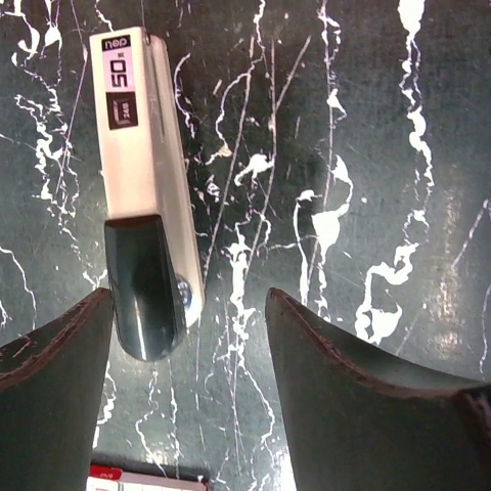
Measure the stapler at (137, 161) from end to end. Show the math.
Physical span ≈ 14.0 cm
Edge pixels: (119, 30), (166, 355)
Span in the image = √((166 − 119)² + (355 − 30)²) = 328 px
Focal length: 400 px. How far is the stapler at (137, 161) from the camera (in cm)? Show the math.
Distance = focal length × physical span / span in the image = 400 × 14.0 / 328 = 17.1 cm
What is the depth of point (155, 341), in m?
0.170
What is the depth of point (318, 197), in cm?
20.6
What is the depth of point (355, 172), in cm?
20.0
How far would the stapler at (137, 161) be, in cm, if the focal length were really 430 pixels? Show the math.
Distance = focal length × physical span / span in the image = 430 × 14.0 / 328 = 18.4 cm
